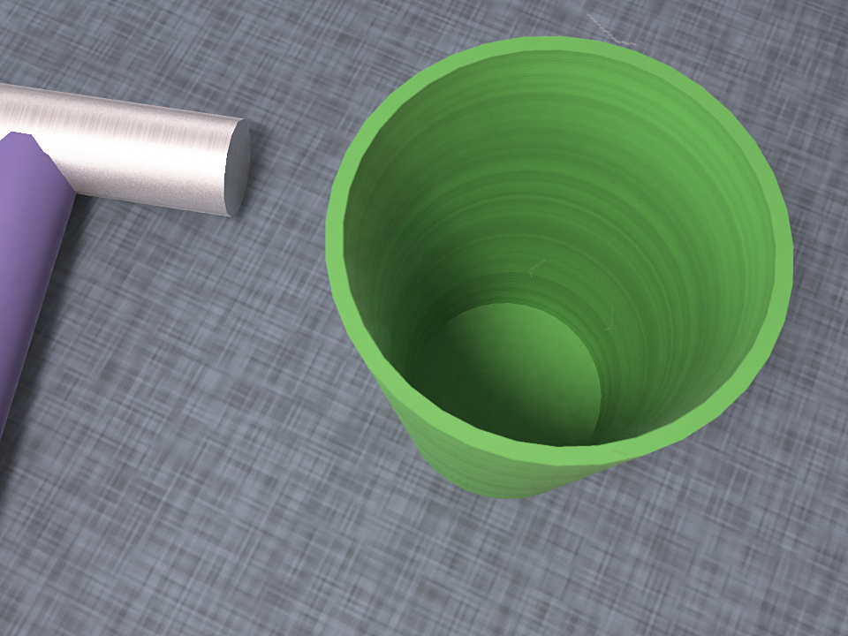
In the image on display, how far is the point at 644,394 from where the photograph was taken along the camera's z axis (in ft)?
0.73

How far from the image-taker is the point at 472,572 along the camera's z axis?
0.824ft

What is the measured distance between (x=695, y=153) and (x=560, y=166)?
34 mm

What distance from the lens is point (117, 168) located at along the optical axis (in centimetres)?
26.3

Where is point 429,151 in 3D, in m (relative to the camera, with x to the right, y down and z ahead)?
(0.001, -0.033, 0.196)

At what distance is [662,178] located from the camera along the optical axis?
0.20m

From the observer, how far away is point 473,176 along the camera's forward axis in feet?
0.70

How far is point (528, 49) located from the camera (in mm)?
181

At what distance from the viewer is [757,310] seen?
6.69 inches

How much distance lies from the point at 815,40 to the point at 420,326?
0.16 m

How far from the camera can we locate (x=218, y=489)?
0.845 feet

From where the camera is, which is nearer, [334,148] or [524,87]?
[524,87]

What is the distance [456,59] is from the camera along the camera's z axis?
0.592 ft

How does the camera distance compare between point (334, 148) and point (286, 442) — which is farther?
point (334, 148)

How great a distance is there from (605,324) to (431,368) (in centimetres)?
4.7

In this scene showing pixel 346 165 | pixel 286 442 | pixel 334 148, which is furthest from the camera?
pixel 334 148

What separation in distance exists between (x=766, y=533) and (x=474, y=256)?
0.338ft

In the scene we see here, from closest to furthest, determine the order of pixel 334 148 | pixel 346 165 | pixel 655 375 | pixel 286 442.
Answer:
pixel 346 165
pixel 655 375
pixel 286 442
pixel 334 148

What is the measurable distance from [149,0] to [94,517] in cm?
15.8

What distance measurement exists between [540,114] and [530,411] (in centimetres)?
9.1

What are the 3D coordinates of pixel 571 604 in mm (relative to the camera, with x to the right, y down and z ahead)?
(37, 71, 249)

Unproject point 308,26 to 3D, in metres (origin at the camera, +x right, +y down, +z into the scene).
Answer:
(-0.035, -0.089, 0.305)

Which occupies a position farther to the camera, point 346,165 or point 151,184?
point 151,184
